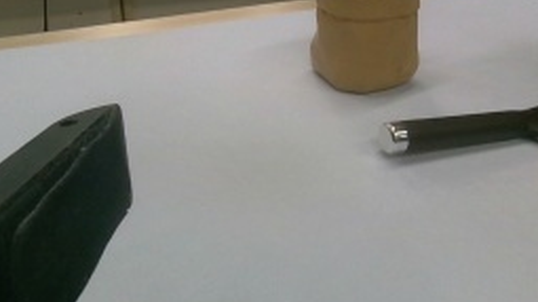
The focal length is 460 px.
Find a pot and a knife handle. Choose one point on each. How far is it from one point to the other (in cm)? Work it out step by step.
Pot: at (366, 30), depth ≈ 32.0 cm
Knife handle: at (469, 129), depth ≈ 28.1 cm
Difference across the image ≈ 8.8 cm
Depth difference = 32.0 − 28.1 = 3.9 cm
Straight-line distance = √(difference across the image² + depth difference²) = √(8.8² + 3.9²) = 9.6 cm
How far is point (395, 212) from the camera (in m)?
0.233
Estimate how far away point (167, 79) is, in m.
0.349
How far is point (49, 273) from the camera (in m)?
0.065
